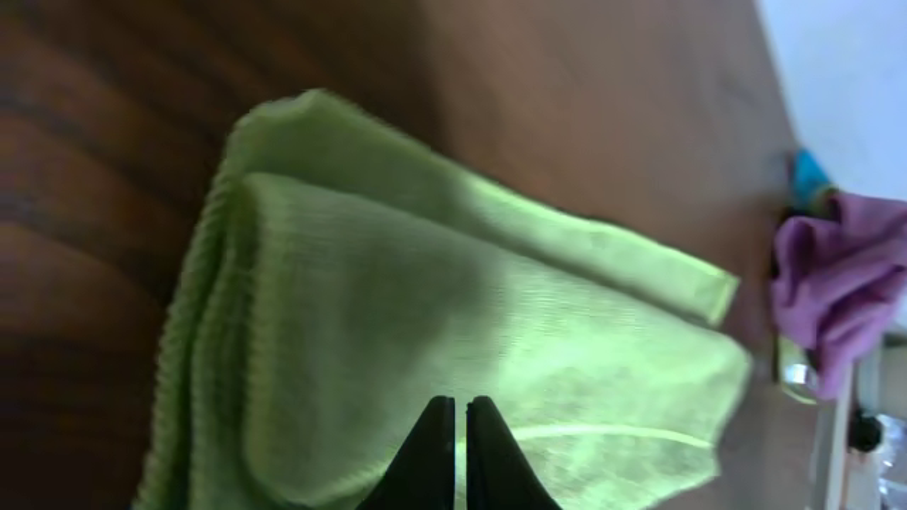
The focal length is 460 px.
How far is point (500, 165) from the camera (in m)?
0.157
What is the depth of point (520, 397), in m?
0.151
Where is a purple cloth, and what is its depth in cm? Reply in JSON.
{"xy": [839, 284], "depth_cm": 41.5}
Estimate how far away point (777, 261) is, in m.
0.442
